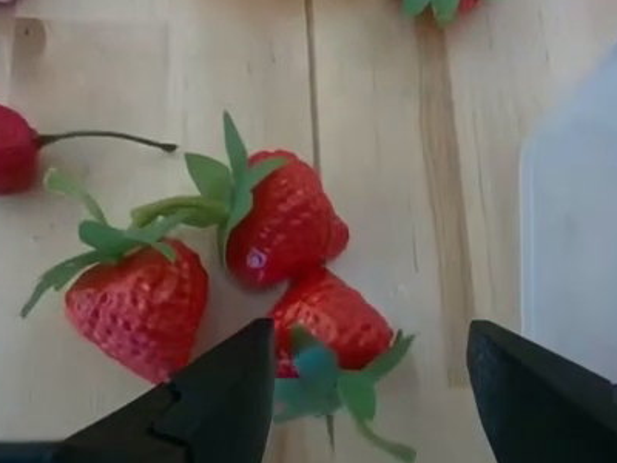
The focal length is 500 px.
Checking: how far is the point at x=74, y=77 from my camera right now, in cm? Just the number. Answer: 14.7
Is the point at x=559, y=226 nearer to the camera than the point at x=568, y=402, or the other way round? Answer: point at x=568, y=402
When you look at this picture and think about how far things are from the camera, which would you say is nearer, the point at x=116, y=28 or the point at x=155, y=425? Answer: point at x=155, y=425
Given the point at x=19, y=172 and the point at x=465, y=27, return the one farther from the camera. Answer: point at x=465, y=27
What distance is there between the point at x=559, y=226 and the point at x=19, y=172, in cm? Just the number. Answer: 15.2
